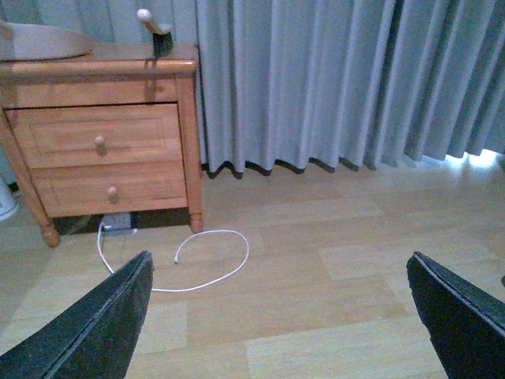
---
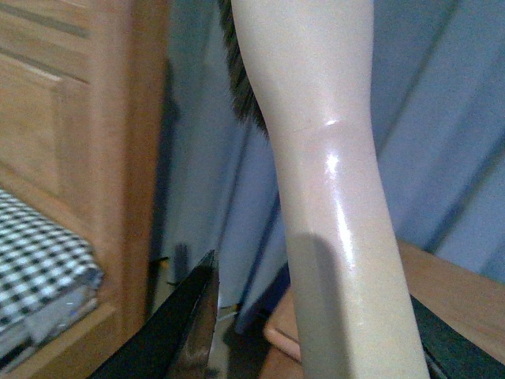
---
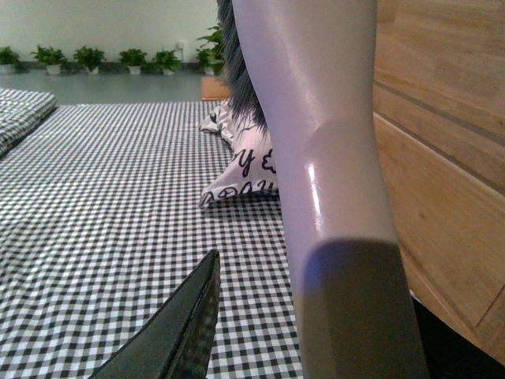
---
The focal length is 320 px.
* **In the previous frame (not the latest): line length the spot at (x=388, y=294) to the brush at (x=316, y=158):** 4 centimetres
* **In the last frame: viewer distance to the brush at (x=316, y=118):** 8 centimetres
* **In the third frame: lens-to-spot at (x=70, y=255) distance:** 62 centimetres
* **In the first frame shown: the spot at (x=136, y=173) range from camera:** 86 centimetres
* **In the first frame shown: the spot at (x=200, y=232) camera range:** 99 centimetres
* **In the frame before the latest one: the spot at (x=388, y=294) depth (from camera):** 7 centimetres
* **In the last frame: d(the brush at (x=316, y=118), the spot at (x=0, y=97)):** 168 centimetres
